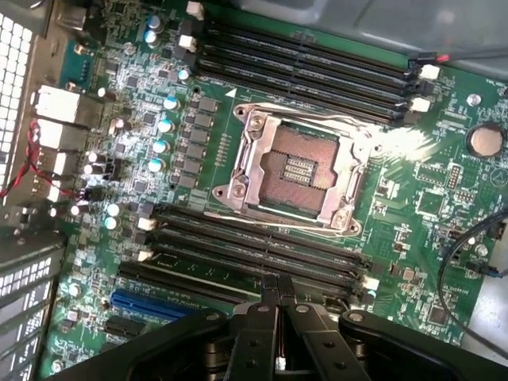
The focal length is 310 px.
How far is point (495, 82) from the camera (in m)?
0.20
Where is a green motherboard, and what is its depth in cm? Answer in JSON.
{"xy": [425, 190], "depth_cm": 20.7}
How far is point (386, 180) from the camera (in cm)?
20.7
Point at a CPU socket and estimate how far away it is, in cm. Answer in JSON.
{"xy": [300, 164], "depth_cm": 20.7}
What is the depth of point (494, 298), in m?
0.21
